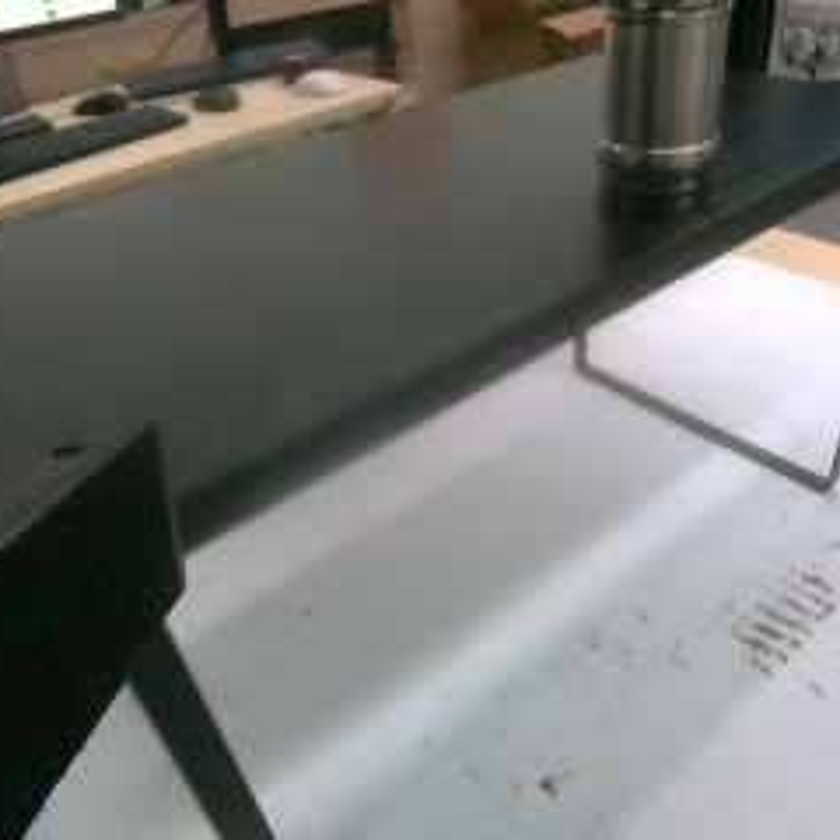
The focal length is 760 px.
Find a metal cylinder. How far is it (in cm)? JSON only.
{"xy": [663, 33], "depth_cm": 23.3}
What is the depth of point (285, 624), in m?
0.398
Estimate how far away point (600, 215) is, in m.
0.255
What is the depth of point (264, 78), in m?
1.585
